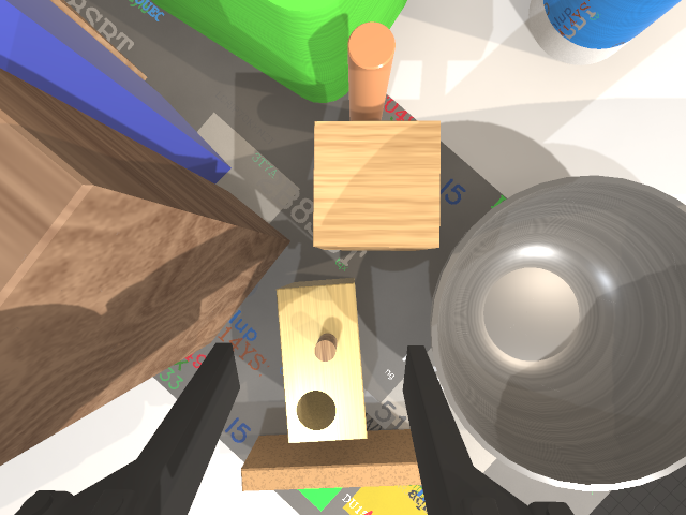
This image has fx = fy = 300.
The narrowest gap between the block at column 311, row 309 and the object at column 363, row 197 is 0.02m.
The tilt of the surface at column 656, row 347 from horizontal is 55 degrees.
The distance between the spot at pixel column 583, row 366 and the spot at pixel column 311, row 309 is 0.18m.
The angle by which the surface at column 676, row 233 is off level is 74 degrees.
